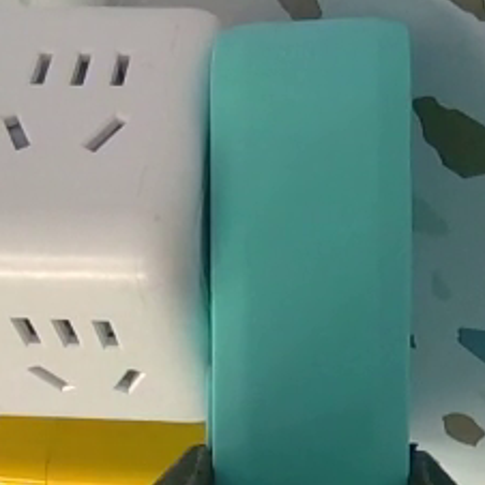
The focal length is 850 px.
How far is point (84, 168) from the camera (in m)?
0.13
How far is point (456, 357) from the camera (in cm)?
20.5
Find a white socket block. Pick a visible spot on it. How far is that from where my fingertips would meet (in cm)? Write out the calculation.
Where the fingertips would meet: at (311, 458), depth ≈ 14.9 cm
White socket block: at (5, 209), depth ≈ 12.4 cm
Ahead = object depth - fingertip depth = 12.4 - 14.9 = -2.5 cm
Right of the fingertips ≈ -4.5 cm
Down from the fingertips ≈ -4.0 cm
Total distance = sqrt(ahead^2 + right^2 + down^2) = sqrt((-2.5)^2 + (-4.5)^2 + (-4.0)^2) = 6.5 cm
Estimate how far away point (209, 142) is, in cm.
13.7
